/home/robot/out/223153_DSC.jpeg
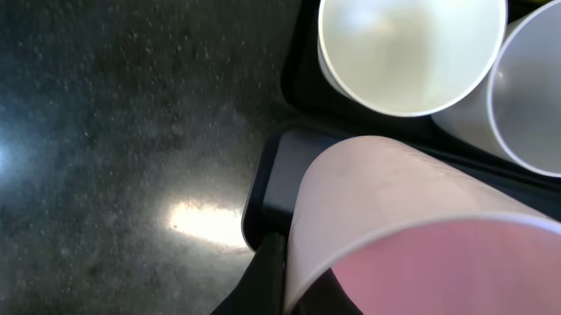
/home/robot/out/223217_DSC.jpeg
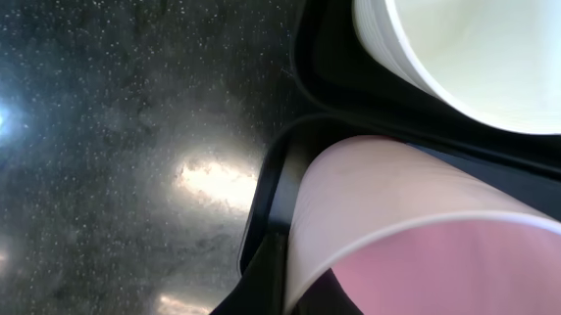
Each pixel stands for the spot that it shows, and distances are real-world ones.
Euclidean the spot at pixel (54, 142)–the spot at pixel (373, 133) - 16.1 cm
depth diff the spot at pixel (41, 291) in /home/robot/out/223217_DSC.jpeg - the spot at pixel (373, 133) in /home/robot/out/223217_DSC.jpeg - 2.9 cm
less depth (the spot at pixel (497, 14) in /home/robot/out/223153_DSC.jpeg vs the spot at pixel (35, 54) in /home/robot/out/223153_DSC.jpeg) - the spot at pixel (497, 14) in /home/robot/out/223153_DSC.jpeg
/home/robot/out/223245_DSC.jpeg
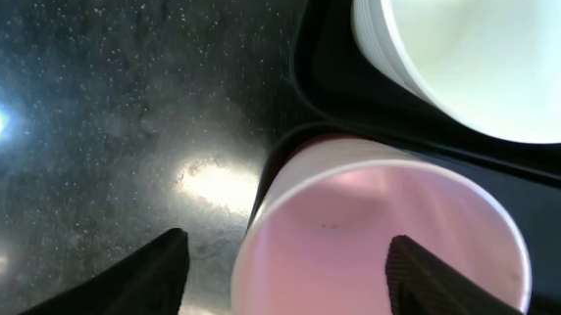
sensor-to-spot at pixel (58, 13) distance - 14.5 cm
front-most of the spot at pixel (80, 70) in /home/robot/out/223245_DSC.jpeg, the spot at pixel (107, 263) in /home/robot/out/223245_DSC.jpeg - the spot at pixel (80, 70) in /home/robot/out/223245_DSC.jpeg
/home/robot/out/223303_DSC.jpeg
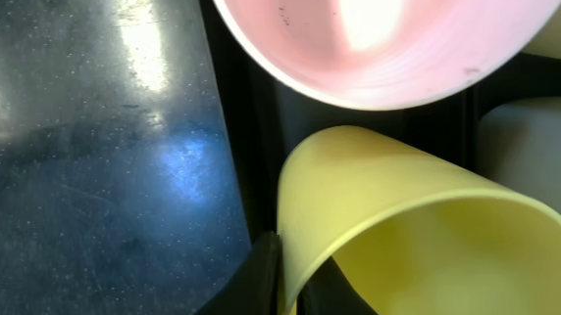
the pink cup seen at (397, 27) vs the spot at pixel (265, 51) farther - the pink cup seen at (397, 27)
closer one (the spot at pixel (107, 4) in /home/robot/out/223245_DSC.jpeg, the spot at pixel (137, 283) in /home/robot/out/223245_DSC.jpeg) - the spot at pixel (137, 283) in /home/robot/out/223245_DSC.jpeg
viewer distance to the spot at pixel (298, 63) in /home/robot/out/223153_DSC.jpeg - 21.0 cm
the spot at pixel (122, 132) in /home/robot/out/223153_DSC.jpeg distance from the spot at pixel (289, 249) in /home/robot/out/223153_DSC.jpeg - 17.5 cm
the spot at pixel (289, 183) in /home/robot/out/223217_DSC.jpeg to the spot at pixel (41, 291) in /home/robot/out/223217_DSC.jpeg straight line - 16.1 cm
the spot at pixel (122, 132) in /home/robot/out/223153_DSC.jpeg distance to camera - 21.5 cm
